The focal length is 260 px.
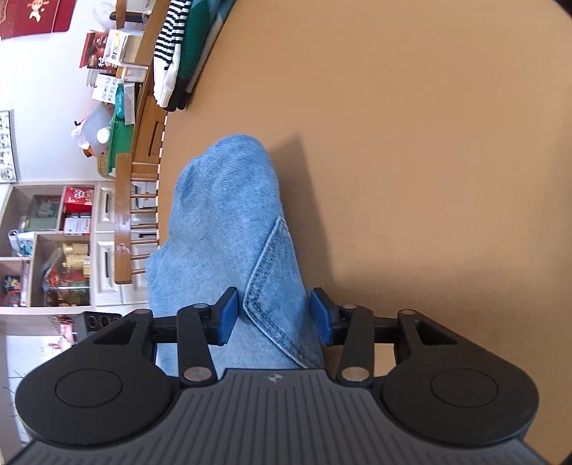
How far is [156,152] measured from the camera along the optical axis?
3.423 feet

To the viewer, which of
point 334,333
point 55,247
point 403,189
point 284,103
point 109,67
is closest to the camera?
point 334,333

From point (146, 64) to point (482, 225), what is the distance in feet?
3.236

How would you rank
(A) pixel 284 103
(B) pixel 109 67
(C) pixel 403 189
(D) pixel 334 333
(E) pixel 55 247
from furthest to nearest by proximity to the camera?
(E) pixel 55 247
(B) pixel 109 67
(A) pixel 284 103
(C) pixel 403 189
(D) pixel 334 333

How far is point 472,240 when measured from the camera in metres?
0.093

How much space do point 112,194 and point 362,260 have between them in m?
1.646

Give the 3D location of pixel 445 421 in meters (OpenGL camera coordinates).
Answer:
(0.034, -0.038, -0.036)

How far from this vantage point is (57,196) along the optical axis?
4.111ft

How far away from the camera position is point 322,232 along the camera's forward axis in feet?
0.557

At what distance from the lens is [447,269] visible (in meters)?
0.102

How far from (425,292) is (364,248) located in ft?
0.142

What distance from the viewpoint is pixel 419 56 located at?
10.1 cm

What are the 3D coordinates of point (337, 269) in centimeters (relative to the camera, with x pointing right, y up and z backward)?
(3.7, -2.2, -16.0)

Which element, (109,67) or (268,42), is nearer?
(268,42)

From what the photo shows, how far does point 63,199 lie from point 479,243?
70.02 inches

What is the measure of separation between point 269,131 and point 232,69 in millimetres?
148

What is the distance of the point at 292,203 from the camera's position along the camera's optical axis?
195 mm

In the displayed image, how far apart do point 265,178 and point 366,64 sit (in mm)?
95

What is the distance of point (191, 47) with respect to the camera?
35.2 cm

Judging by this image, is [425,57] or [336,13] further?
[336,13]

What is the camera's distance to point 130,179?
2.734 ft

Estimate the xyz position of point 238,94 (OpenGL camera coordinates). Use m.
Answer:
(-0.043, 0.156, -0.271)

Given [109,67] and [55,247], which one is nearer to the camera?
[109,67]
